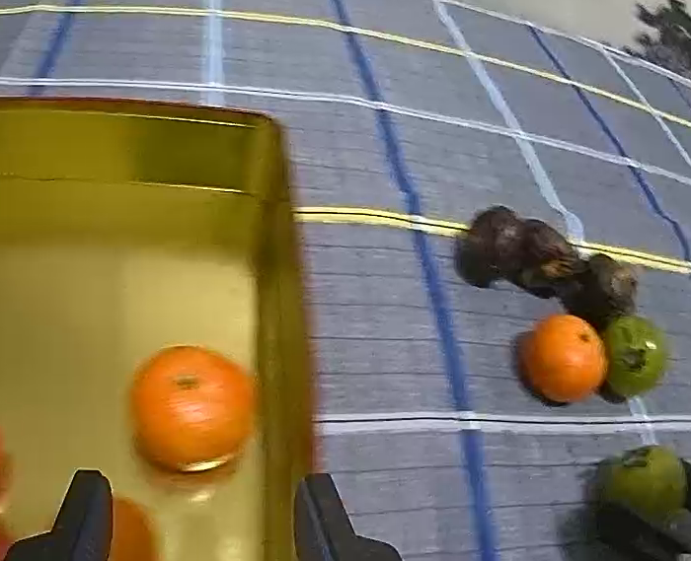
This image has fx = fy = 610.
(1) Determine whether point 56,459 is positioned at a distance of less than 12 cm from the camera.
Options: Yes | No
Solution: No
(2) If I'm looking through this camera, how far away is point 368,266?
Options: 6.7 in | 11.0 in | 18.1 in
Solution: 11.0 in
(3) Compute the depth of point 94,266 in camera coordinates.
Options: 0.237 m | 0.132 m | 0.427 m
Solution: 0.237 m
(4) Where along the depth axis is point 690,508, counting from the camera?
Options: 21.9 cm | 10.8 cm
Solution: 21.9 cm
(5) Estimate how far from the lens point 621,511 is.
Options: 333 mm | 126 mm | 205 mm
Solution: 205 mm
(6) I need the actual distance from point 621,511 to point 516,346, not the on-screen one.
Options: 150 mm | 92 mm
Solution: 92 mm
